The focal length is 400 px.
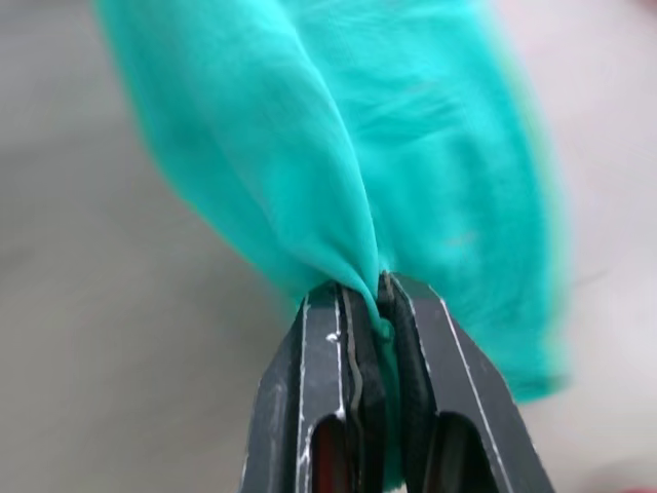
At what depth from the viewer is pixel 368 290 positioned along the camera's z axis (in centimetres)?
8.1

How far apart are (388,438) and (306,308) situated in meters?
0.026

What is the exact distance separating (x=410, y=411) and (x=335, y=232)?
0.039 meters

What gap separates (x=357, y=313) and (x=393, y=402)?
0.017 meters

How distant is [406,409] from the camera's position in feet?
0.216

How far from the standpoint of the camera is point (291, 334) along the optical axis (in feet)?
0.233

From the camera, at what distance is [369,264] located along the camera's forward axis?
8.5 centimetres

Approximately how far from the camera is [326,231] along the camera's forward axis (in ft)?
0.288

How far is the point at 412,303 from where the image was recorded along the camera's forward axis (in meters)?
0.073

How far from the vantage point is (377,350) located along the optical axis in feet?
0.240

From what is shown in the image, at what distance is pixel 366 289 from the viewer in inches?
3.18

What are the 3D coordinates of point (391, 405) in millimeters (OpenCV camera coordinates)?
(11, 27, 68)

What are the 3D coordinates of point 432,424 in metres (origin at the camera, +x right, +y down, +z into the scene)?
(0.015, 0.027, 0.059)

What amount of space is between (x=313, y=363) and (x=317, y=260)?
0.027m

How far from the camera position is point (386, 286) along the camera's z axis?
81 mm

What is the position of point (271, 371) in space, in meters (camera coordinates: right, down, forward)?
(-0.009, 0.020, 0.064)

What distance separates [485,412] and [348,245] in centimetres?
4.1
